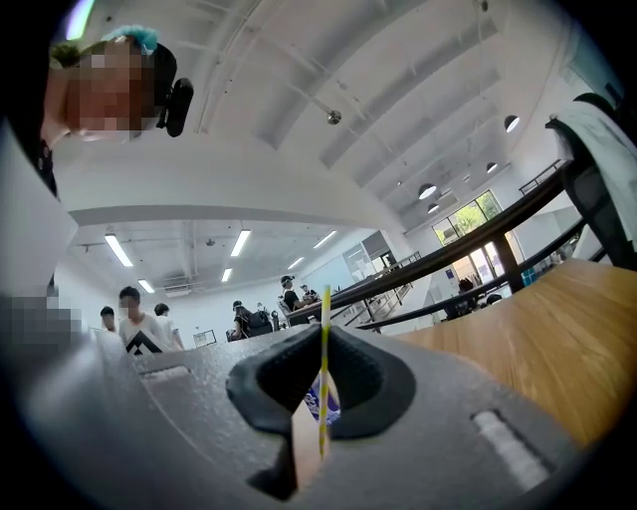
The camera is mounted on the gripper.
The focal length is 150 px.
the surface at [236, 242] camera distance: 3.22 m.
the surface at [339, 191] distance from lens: 3.22 m.
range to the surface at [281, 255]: 5.68 m.
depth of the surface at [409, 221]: 5.87 m.
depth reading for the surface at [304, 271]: 5.94 m.
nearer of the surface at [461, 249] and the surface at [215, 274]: The surface at [461, 249].
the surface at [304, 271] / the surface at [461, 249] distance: 5.64 m.
